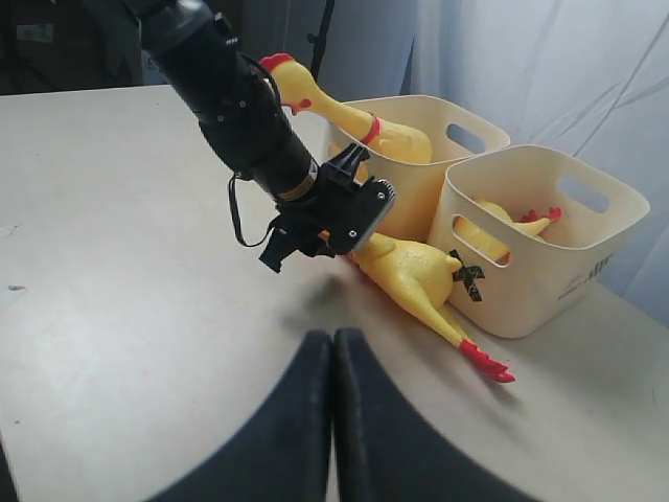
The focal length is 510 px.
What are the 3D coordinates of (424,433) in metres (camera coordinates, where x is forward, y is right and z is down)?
(0.075, 0.013, 0.030)

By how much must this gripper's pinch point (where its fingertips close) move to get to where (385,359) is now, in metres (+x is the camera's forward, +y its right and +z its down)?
(0.411, 0.052, 0.101)

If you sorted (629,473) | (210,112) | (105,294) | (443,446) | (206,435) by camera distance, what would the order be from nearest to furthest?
(443,446) < (210,112) < (206,435) < (629,473) < (105,294)

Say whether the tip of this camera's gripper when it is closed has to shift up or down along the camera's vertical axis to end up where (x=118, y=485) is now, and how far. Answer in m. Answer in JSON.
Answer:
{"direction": "down", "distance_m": 0.157}

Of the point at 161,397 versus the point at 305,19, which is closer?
the point at 161,397

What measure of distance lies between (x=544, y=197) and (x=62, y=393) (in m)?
0.632

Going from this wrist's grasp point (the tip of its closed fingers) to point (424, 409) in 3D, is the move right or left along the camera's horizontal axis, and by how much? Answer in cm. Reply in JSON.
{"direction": "right", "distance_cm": 8.5}

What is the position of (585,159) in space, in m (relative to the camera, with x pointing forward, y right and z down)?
(0.836, 0.407, -0.112)

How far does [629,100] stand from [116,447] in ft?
2.569

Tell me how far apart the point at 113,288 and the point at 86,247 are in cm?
7.8

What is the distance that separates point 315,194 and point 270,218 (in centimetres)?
23.6

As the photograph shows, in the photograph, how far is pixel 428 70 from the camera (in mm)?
1186

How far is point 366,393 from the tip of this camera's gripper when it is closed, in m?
0.034

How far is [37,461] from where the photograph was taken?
1.280 feet

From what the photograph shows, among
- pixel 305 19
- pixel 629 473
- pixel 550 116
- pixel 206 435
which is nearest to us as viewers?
pixel 206 435

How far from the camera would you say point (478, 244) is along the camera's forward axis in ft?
1.885

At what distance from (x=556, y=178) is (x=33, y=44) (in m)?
1.674

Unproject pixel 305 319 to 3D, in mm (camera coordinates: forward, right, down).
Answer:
(557, -29, 98)

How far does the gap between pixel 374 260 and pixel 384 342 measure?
0.291ft

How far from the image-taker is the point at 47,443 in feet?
1.321

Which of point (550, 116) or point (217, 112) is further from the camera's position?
point (550, 116)

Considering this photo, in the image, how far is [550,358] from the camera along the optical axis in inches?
22.65

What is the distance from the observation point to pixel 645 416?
52.9 cm

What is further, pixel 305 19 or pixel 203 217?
pixel 305 19

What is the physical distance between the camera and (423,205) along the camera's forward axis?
0.633 meters

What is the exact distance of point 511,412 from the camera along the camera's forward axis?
504 millimetres

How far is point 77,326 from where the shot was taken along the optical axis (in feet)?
1.636
